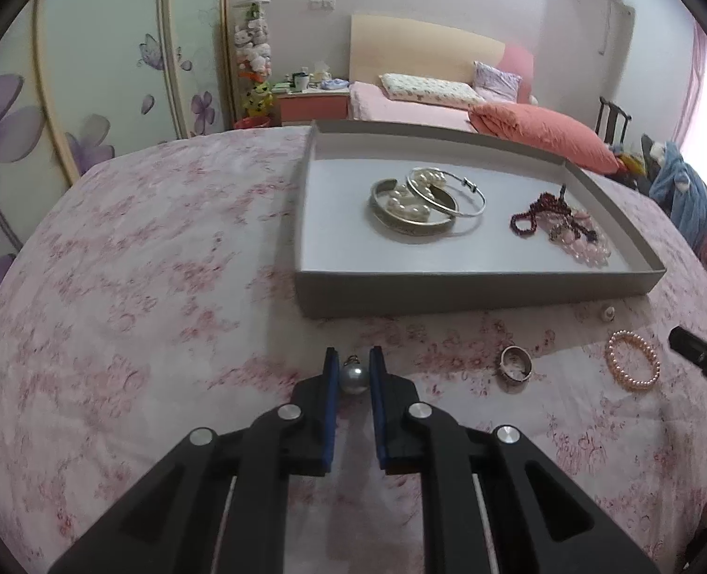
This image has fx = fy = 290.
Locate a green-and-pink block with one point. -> not in frame
What's the camera's distance to the pink floral cloth seen at 144,309? -> 0.142 m
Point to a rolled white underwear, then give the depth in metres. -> not visible
What's the distance to the surface at 354,458 from the camera position? -> 0.103 m
How far into the scene is the silver-grey pearl pendant seen at 354,379, counting from the camera? -> 0.116 m
Give the pixel coordinates of a grey tray. -> 449,292
Please tell me the depth of the surface at 591,252 as seen from the camera. -> 0.186 m
